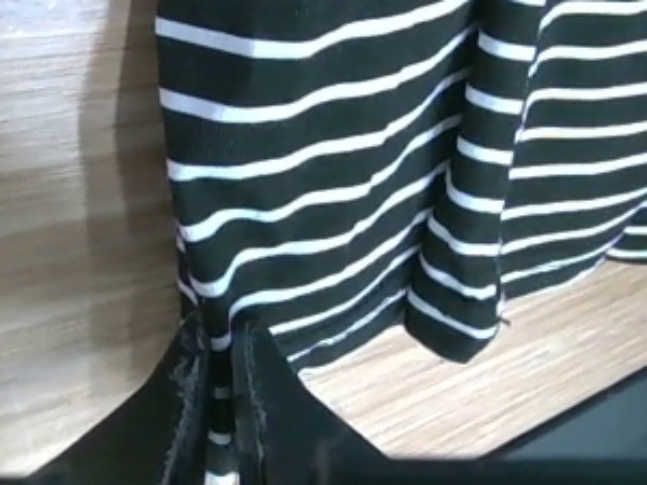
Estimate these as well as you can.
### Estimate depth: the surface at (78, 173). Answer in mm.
~127 mm

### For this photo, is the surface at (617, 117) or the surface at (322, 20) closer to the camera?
the surface at (322, 20)

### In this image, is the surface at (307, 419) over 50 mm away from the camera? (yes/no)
yes

